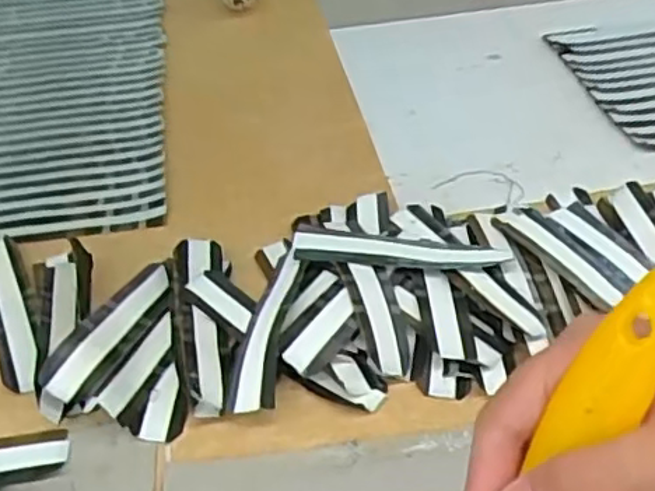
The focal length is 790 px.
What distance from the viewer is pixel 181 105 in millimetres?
675

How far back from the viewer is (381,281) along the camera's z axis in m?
0.497

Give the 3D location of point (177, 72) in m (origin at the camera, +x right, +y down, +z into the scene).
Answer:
(-0.138, -0.159, 0.716)

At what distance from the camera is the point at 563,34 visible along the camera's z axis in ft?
2.403

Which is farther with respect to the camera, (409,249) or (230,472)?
(409,249)

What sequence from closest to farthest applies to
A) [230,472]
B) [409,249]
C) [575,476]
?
[575,476]
[230,472]
[409,249]

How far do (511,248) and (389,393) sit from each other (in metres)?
0.137

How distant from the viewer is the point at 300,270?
503 millimetres

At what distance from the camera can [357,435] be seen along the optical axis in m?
0.434

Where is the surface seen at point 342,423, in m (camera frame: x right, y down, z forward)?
(0.008, 0.100, 0.441)

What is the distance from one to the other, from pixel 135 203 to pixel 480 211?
25.4cm

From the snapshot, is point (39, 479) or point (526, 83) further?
point (526, 83)

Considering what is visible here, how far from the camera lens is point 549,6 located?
2.537 ft

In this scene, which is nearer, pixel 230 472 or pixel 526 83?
pixel 230 472

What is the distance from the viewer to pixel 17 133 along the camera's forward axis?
661 mm

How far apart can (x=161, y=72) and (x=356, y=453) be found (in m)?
0.430

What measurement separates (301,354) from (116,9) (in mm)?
509

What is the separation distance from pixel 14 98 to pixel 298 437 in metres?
0.438

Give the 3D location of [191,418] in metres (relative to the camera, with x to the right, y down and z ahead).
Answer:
(-0.077, 0.098, 0.443)

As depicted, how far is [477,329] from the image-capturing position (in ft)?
1.567

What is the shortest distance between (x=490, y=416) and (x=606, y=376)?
0.043 m

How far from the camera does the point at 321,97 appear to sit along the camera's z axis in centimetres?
67.3

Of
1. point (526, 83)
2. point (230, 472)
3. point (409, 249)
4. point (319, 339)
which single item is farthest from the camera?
point (526, 83)
